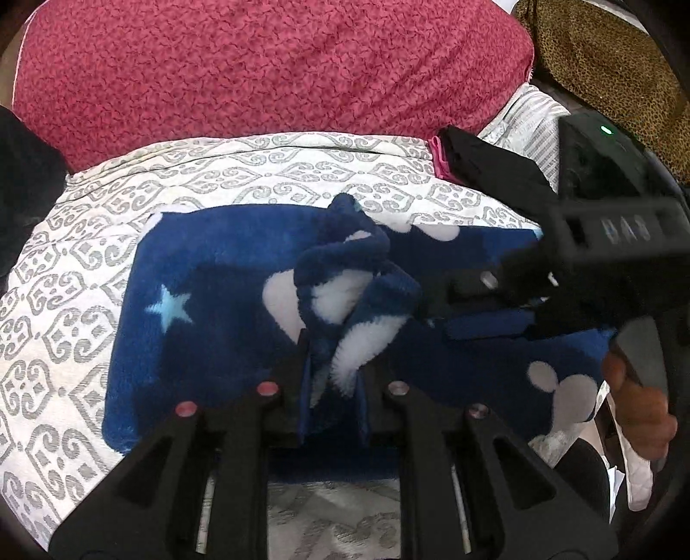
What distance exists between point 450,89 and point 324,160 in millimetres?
351

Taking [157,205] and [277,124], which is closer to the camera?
[157,205]

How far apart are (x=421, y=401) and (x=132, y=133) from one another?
20.46 inches

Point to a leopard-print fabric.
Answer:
(603,55)

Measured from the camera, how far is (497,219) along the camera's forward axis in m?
0.328

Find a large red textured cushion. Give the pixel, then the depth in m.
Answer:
(268, 65), 0.315 m

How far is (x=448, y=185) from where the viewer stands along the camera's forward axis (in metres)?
0.372

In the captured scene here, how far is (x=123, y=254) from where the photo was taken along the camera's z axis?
0.217 meters

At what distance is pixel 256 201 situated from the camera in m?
0.294

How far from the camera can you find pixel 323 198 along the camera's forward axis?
311mm

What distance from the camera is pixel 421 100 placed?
426 millimetres

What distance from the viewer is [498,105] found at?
0.479m

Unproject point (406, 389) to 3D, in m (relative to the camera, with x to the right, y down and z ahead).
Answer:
(0.024, 0.038, 0.081)

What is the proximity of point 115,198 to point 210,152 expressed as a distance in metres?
0.163

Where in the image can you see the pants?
[207, 310]

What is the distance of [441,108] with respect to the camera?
455mm

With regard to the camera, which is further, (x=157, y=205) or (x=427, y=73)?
(x=427, y=73)

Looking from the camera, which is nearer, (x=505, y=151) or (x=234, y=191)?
(x=234, y=191)

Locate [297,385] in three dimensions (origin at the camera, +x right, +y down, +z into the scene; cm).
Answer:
(-1.2, 3.7, 8.5)
